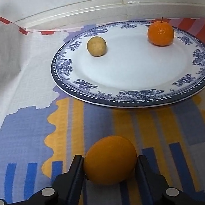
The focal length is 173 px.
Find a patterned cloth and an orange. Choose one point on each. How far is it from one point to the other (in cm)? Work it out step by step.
Patterned cloth: at (167, 128), depth ≈ 14.6 cm
Orange: at (110, 159), depth ≈ 10.5 cm
Gap in the image plane ≈ 5.4 cm
Depth gap = 14.6 − 10.5 = 4.1 cm
Total distance = √(gap in the image plane² + depth gap²) = √(5.4² + 4.1²) = 6.8 cm
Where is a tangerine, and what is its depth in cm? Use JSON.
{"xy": [160, 33], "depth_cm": 21.6}
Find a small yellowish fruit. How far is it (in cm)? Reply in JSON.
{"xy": [96, 46], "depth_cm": 21.8}
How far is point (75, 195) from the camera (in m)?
0.086
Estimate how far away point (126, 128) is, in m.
0.152
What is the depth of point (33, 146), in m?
0.151
